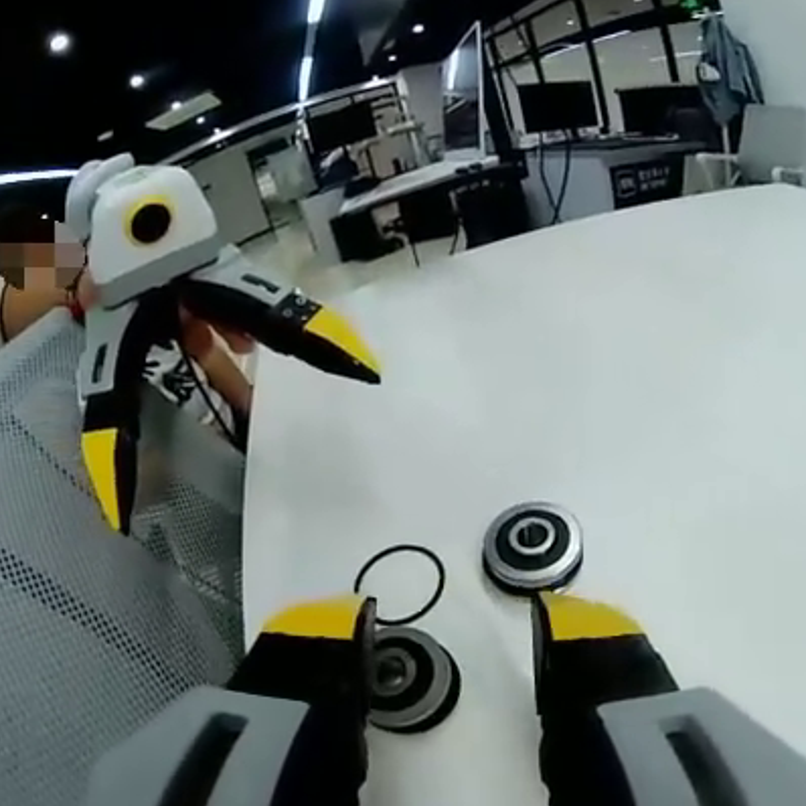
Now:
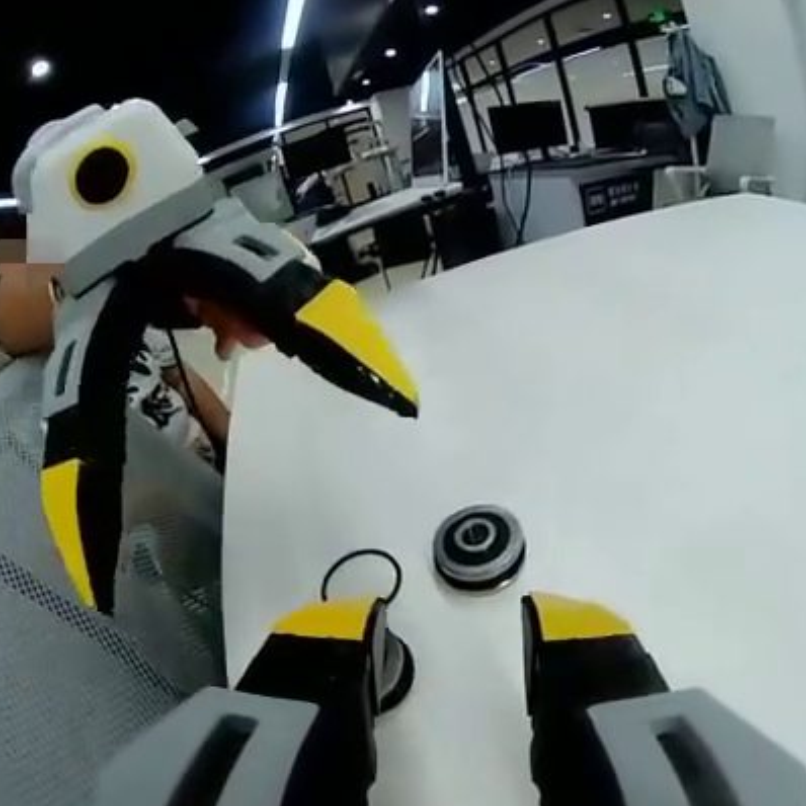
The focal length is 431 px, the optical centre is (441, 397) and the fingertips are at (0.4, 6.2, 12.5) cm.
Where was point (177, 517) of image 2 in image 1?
[196, 498]
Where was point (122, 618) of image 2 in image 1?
[132, 607]
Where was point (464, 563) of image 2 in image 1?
[518, 568]
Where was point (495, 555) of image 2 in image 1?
[553, 560]
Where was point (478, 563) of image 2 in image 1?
[534, 569]
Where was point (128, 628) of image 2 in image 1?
[136, 619]
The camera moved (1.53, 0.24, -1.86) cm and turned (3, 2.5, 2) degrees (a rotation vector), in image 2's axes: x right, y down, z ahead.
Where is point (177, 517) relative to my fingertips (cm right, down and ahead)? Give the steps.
Match in image 1: (196, 498)
Lens distortion: too large to triangulate
Depth ≈ 26.8 cm
Right of the camera ≈ -19.7 cm
Down from the camera ≈ 9.0 cm
From the fingertips = (right, down, depth) − fingertips = (-19.7, 9.0, 26.8) − (0.4, 6.2, 12.5) = (-20.1, 2.8, 14.3) cm
Between the fingers? no
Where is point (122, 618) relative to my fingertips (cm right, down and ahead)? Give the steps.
Match in image 1: (132, 607)
Lens distortion: too large to triangulate
Depth ≈ 17.7 cm
Right of the camera ≈ -18.9 cm
Down from the camera ≈ 13.2 cm
From the fingertips = (right, down, depth) − fingertips = (-18.9, 13.2, 17.7) − (0.4, 6.2, 12.5) = (-19.3, 7.0, 5.2) cm
Between the fingers? no
